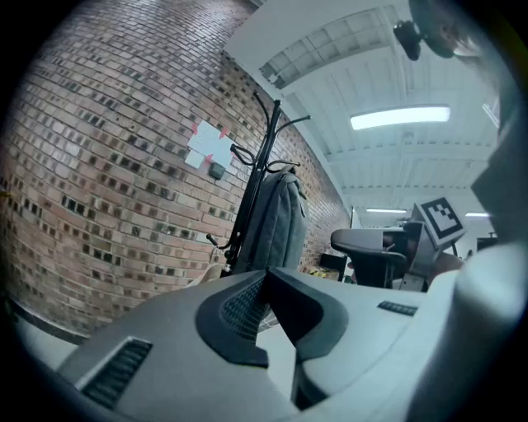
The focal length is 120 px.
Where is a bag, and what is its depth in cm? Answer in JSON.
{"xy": [276, 223], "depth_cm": 27.5}
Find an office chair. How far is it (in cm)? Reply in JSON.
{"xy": [371, 248], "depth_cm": 12.2}
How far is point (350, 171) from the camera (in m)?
2.48
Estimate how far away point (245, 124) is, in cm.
88.2
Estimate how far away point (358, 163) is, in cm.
209.9
